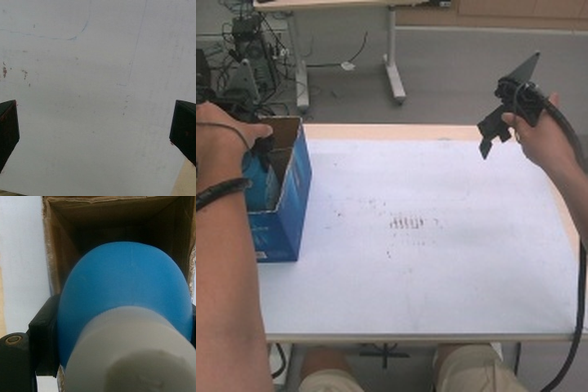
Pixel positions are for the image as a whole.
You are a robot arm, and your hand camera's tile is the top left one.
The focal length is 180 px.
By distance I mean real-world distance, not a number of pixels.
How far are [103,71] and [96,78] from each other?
0.01m

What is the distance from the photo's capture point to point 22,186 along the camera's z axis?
1.077 ft

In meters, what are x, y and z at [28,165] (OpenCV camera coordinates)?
(-0.129, 0.125, 0.315)

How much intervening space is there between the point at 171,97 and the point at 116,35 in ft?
0.40

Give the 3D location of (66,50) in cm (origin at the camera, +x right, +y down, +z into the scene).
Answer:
(-4.7, -6.9, 25.7)

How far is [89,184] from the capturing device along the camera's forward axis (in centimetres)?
32.5

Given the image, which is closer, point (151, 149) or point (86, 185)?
point (151, 149)

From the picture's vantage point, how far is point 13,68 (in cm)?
26.4

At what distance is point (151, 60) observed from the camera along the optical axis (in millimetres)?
262

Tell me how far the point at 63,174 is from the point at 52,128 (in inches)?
3.67

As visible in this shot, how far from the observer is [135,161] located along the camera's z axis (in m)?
0.31

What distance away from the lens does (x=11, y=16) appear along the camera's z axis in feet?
0.80

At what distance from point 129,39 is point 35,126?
202mm

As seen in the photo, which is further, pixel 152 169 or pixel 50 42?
pixel 152 169

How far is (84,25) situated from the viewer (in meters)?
0.25

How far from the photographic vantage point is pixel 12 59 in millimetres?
260

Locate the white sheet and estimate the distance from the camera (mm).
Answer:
(80, 102), 280 mm

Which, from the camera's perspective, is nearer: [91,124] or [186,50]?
[186,50]
